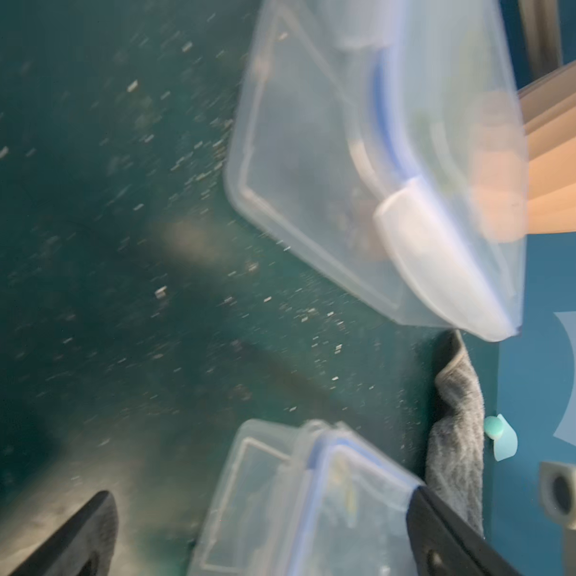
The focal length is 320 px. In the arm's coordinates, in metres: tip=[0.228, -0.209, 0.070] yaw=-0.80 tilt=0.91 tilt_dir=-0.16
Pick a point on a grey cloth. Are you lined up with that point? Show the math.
Grey cloth: at (458, 437)
Where the gripper would land if lowered vertically: (165, 445)
Offset right in the picture ≈ 0.298 m
Offset up in the picture ≈ -0.061 m, ignoring height (the point only appears above the landing spot because of the viewpoint)
Picture right, in the arm's axes = (cos(yaw), sin(yaw)) = (cos(-0.80), sin(-0.80)) = (0.697, -0.717)
Picture up, in the arm's axes = (-sin(yaw), cos(yaw)) = (0.717, 0.697)
Move = offset right · picture right + offset up · picture up = 0.298 · (0.697, -0.717) + (-0.061) · (0.717, 0.697) = (0.164, -0.256) m
Goal = tip + move = (0.228, -0.209) + (0.164, -0.256) = (0.392, -0.465) m
Distance to move = √(0.164² + (-0.256)²) = 0.304 m
Lined up (within 0.02 m)? 0.304 ≥ 0.02, so no
